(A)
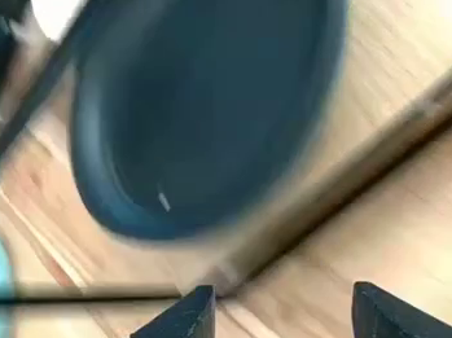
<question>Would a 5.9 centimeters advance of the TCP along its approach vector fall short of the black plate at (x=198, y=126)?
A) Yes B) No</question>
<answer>A</answer>
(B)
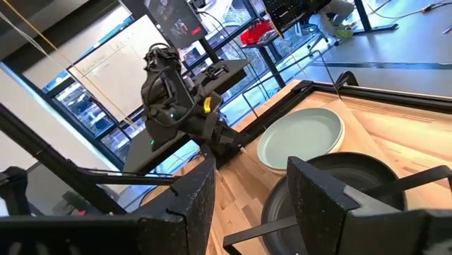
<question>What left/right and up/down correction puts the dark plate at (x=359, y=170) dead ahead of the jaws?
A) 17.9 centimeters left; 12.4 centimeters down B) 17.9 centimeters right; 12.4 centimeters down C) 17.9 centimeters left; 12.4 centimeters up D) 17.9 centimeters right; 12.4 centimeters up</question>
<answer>B</answer>
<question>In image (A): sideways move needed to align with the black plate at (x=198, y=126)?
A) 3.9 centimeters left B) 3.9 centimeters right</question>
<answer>A</answer>
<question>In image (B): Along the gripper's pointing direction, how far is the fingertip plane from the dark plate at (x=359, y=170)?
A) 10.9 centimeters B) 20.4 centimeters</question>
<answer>B</answer>
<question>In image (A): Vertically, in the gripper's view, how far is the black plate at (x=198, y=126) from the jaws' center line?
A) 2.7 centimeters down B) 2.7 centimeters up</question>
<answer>B</answer>
